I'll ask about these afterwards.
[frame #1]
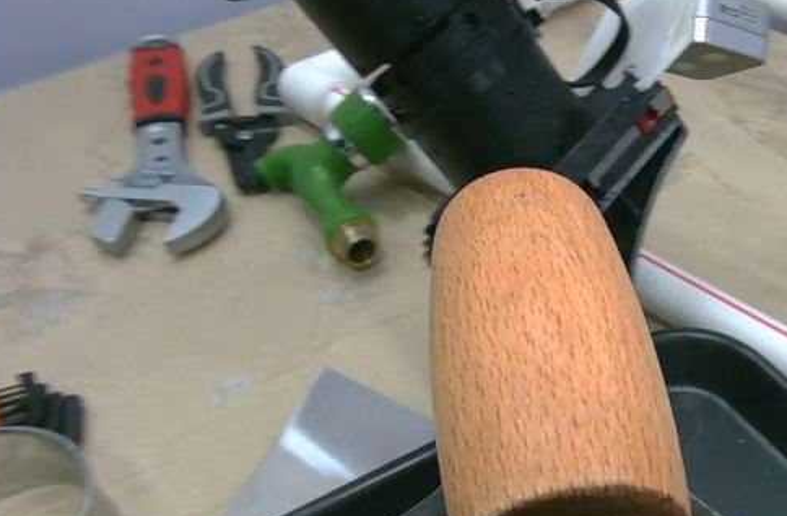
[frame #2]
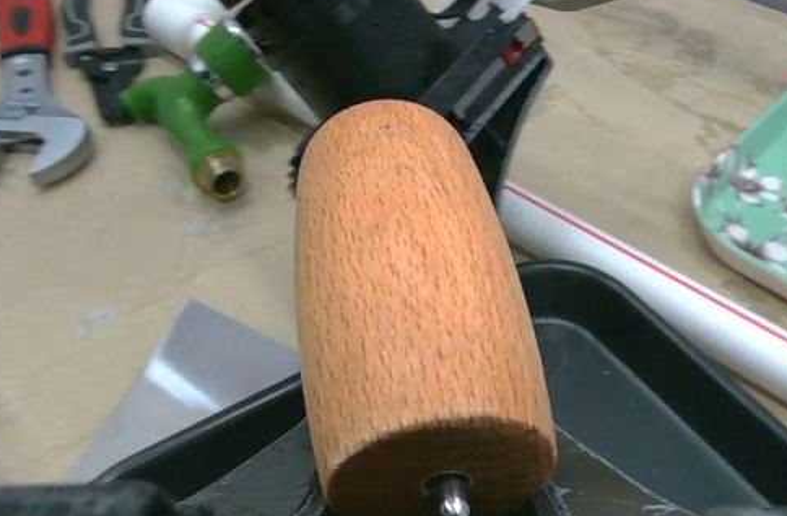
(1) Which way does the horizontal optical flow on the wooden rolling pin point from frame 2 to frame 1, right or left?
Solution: right
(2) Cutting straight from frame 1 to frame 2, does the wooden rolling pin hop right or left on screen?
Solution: left
